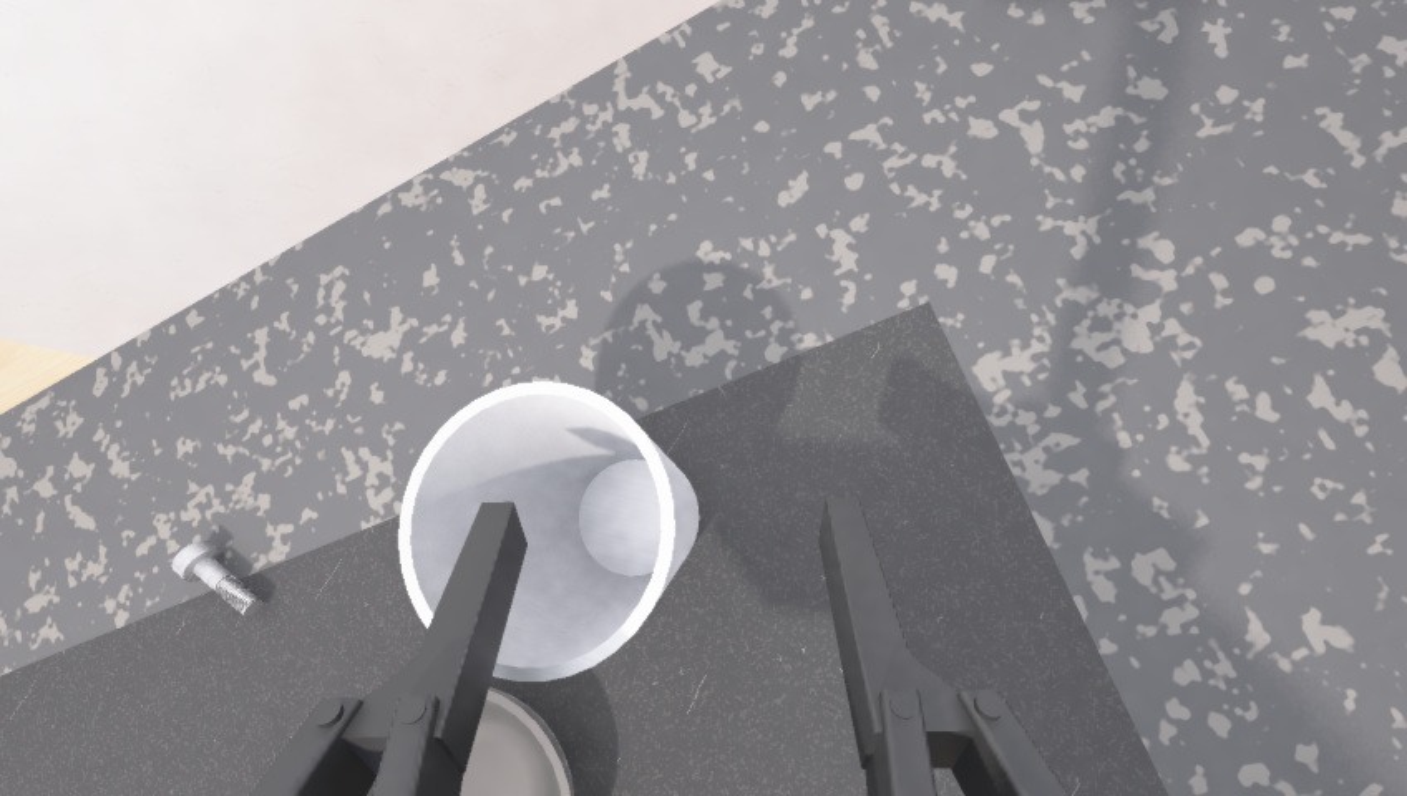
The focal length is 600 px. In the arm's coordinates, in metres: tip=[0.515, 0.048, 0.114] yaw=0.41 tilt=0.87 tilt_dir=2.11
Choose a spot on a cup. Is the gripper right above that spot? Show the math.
Cup: pixel (563, 516)
Going straight down, the gripper lands at: (687, 520)
Offset right in the image ≈ -0.053 m
Offset up in the image ≈ 0.000 m
Image right, in the arm's axes = (cos(yaw), sin(yaw)) = (cos(0.41), sin(0.41)) = (0.917, 0.399)
Image up, in the arm's axes = (-sin(yaw), cos(yaw)) = (-0.399, 0.917)
Move = offset right · image right + offset up · image up = -0.053 · (0.917, 0.399) + 0.000 · (-0.399, 0.917) = (-0.049, -0.021) m
Target = tip + move = (0.515, 0.048) + (-0.049, -0.021) = (0.466, 0.027) m
Distance to move = √((-0.049)² + (-0.021)²) = 0.053 m
Lined up (within 0.02 m)? 0.053 ≥ 0.02, so no
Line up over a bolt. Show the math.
Bolt: pixel (216, 576)
Going straight down, the gripper lands at: (687, 520)
Offset right in the image ≈ -0.203 m
Offset up in the image ≈ -0.021 m
Image right, in the arm's axes = (cos(yaw), sin(yaw)) = (cos(0.41), sin(0.41)) = (0.917, 0.399)
Image up, in the arm's axes = (-sin(yaw), cos(yaw)) = (-0.399, 0.917)
Move = offset right · image right + offset up · image up = -0.203 · (0.917, 0.399) + (-0.021) · (-0.399, 0.917) = (-0.178, -0.100) m
Target = tip + move = (0.515, 0.048) + (-0.178, -0.100) = (0.337, -0.052) m
Distance to move = √((-0.178)² + (-0.100)²) = 0.204 m
Lined up already (within 0.02 m)? 0.204 ≥ 0.02, so no
